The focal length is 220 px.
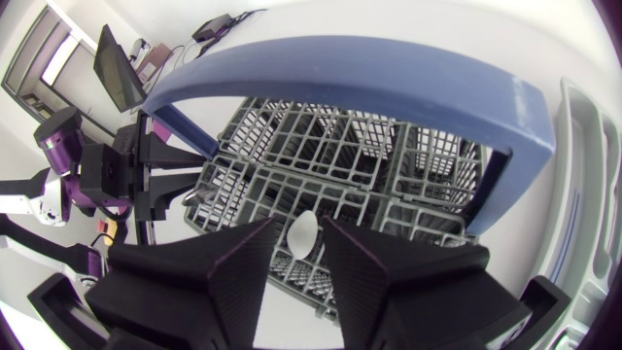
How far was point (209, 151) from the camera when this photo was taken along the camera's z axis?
0.18 metres

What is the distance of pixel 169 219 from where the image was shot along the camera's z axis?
0.38 meters

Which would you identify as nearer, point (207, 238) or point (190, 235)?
point (207, 238)

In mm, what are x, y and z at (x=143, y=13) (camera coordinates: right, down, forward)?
(-1309, -1245, 1138)

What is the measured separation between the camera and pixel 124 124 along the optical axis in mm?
985

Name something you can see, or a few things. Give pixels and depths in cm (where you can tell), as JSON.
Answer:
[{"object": "blue handle", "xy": [340, 72]}, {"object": "white spoon", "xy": [303, 231], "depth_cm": 13.1}]

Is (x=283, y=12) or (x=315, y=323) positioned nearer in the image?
(x=315, y=323)

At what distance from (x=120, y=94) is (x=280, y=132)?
1.07m

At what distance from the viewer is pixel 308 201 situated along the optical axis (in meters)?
0.15

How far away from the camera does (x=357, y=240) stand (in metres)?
0.07

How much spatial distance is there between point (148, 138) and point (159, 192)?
0.06 m

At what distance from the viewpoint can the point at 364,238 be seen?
0.224 ft

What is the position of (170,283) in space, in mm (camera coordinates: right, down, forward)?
(-28, 26, 36)

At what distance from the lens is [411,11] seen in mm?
361

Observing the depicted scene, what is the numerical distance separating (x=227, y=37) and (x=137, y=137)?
2.353 feet

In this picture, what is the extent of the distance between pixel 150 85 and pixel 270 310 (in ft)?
4.43

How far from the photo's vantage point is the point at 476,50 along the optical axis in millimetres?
253

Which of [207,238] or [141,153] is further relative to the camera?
[141,153]
